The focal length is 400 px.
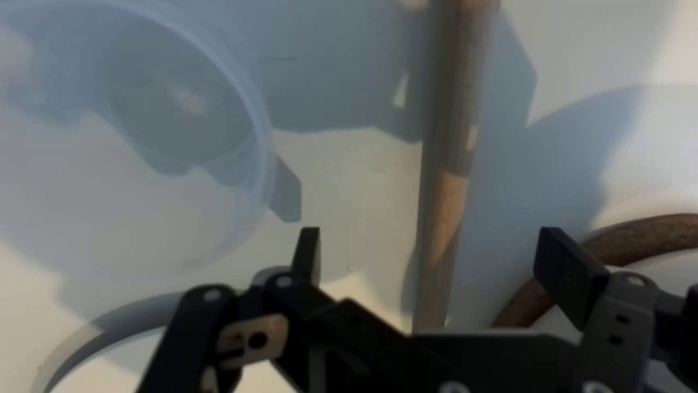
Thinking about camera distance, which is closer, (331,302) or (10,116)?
(331,302)

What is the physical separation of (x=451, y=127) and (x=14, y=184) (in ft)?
0.566

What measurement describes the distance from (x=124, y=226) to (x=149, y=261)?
0.019 metres

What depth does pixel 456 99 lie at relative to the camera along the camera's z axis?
0.152 m

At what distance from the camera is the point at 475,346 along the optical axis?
92 millimetres

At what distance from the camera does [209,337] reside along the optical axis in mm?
92

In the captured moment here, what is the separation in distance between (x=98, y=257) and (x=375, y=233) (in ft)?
0.402

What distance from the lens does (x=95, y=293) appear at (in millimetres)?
183

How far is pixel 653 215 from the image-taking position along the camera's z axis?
19.9 cm

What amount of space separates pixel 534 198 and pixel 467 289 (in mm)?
58

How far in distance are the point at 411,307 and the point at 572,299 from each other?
9.0cm

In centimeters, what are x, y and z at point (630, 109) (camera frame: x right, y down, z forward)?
(11.9, -3.7, 17.1)

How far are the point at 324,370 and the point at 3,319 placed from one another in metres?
0.175

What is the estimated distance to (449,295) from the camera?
8.03 inches

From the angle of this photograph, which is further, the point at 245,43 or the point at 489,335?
the point at 245,43

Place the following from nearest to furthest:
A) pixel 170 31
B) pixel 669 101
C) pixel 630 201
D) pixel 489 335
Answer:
1. pixel 489 335
2. pixel 170 31
3. pixel 669 101
4. pixel 630 201

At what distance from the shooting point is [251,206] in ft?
0.566

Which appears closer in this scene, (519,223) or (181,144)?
(181,144)

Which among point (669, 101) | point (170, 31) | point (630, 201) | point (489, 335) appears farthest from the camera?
point (630, 201)

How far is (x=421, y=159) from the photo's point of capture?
0.561 feet

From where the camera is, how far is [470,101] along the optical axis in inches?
6.19

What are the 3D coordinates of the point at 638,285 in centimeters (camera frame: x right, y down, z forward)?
(8.0, 2.5, 11.3)

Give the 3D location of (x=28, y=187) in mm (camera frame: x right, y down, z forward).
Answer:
(-127, -4, 157)
